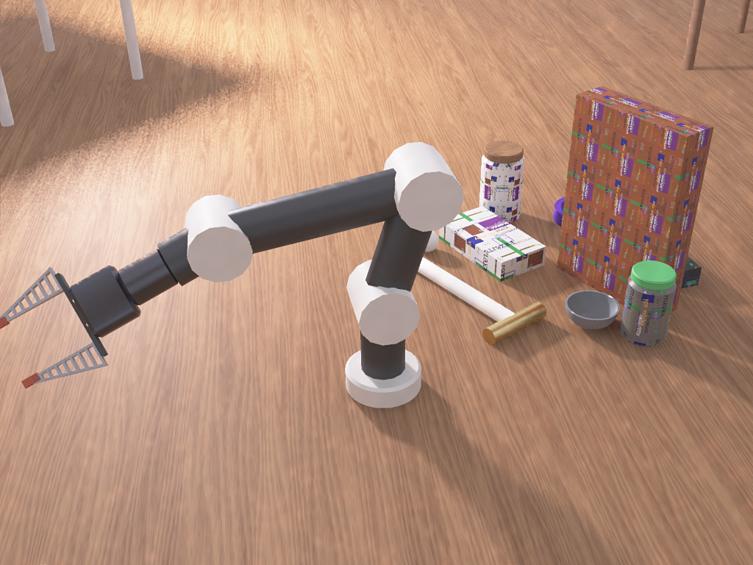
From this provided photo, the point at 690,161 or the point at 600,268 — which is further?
the point at 600,268

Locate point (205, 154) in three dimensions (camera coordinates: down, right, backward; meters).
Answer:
(-0.272, -0.365, -1.918)

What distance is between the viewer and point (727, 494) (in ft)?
3.54

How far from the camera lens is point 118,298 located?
1111 mm

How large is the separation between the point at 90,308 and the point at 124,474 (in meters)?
0.21

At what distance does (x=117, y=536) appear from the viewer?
1.04m

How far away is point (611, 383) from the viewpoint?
4.122 ft

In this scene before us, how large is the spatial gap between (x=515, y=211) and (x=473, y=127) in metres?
0.45

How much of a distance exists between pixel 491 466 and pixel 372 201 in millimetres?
362

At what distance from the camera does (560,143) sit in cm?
194.5

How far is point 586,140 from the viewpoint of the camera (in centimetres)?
136.5

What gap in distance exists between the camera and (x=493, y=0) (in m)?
2.89

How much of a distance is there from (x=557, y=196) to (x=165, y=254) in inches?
34.72

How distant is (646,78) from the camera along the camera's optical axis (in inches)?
89.48

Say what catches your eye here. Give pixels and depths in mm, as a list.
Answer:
- bowl (592, 309): 1398 mm
- jar (648, 303): 1281 mm

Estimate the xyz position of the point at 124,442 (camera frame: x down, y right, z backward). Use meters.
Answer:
(0.208, -0.328, -1.168)

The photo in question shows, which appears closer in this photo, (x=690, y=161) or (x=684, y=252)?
(x=690, y=161)

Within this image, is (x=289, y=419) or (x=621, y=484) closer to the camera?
(x=621, y=484)
